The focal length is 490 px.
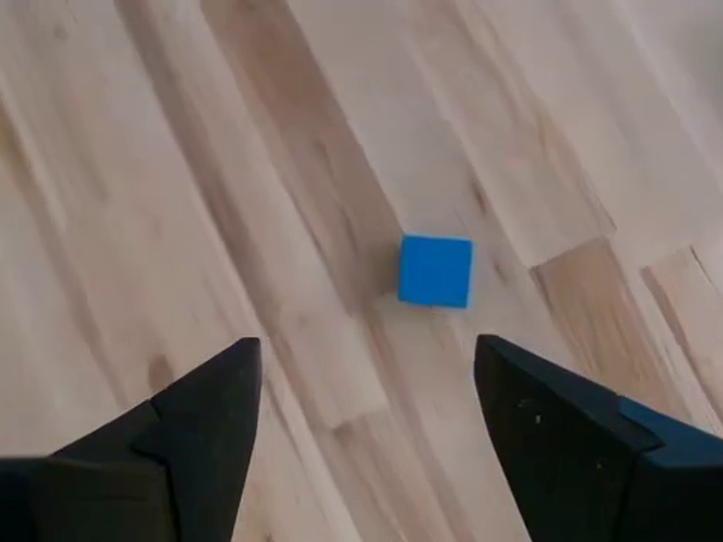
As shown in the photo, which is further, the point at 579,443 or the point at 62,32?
the point at 62,32

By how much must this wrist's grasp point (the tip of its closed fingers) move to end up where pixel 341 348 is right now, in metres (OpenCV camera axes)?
(-0.013, 0.021, 0.139)

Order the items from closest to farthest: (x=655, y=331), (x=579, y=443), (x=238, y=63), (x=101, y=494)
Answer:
(x=101, y=494), (x=579, y=443), (x=655, y=331), (x=238, y=63)

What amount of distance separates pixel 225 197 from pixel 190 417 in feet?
0.673

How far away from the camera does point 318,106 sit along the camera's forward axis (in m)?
0.253

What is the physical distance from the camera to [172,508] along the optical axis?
6.0 cm

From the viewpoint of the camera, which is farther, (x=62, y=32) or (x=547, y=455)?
(x=62, y=32)

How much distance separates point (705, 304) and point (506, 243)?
9.1 centimetres

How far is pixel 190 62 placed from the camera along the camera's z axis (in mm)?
262

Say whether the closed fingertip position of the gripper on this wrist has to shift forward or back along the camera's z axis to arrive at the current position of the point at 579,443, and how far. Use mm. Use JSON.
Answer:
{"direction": "back", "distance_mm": 38}

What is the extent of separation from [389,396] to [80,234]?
0.636 feet

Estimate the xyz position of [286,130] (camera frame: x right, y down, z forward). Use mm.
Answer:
(-39, -74, 255)

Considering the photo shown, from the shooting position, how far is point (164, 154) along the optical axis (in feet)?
0.860

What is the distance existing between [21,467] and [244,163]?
0.237 m

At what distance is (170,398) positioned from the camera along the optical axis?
7.4cm

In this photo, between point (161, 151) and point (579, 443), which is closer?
point (579, 443)

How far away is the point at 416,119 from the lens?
24.7cm

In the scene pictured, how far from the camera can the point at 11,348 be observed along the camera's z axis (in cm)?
26.9

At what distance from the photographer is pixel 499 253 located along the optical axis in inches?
9.50

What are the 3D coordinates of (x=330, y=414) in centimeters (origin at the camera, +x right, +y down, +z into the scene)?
(-1.6, 7.3, 24.8)

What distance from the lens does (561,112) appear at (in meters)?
0.240

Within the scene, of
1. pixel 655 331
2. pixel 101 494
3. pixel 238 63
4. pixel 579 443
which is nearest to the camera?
pixel 101 494

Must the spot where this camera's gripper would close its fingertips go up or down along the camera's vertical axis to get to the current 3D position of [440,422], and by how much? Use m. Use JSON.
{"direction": "down", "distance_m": 0.055}

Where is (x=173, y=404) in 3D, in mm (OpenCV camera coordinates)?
(-28, 20, 72)

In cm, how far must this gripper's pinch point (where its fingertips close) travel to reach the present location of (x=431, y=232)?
14.4

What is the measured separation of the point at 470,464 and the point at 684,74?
8.17 inches

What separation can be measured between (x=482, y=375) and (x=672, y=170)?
189mm
